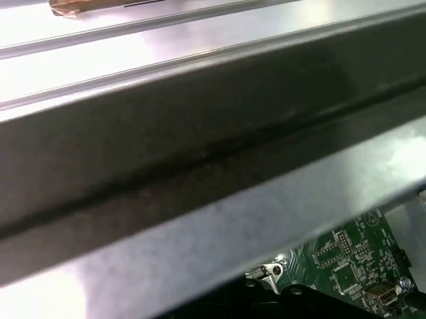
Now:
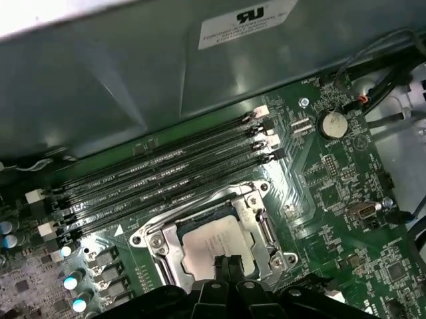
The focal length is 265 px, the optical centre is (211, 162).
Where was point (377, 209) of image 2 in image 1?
[397, 293]
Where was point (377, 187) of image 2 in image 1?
[393, 264]
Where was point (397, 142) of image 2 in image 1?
[405, 214]
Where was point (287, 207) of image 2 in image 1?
hidden
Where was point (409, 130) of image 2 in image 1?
[415, 201]
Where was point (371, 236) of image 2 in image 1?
out of view
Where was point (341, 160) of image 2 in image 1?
[354, 237]
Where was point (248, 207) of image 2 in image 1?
hidden
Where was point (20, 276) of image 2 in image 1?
out of view
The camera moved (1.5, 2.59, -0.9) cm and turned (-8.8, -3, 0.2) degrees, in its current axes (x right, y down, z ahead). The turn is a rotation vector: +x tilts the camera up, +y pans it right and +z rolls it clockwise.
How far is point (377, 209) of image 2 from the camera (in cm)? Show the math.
In image 1: (397, 293)
Lens distortion: small
With the camera's turn undone = (397, 293) rotated by (8.8, 3, -0.2) degrees = (406, 249)
Parallax in y = 249 - 209 = 40 px
Pixels from centre = 249 - 162 = 87 px
Depth = (focal length * move down - pixels from centre * move ahead) / parallax = (265 * 2.59 - 87 * (-0.9)) / 40 = (686.35 - (-78.3)) / 40 = 764.65 / 40 = 19.1 cm
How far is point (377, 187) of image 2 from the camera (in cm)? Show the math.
In image 1: (393, 264)
Lens distortion: small
With the camera's turn undone = (393, 264) rotated by (8.8, 3, -0.2) degrees = (405, 222)
Parallax in y = 222 - 187 = 35 px
Pixels from centre = 222 - 162 = 60 px
Depth = (focal length * move down - pixels from centre * move ahead) / parallax = (265 * 2.59 - 60 * (-0.9)) / 35 = (686.35 - (-54)) / 35 = 740.35 / 35 = 21.2 cm
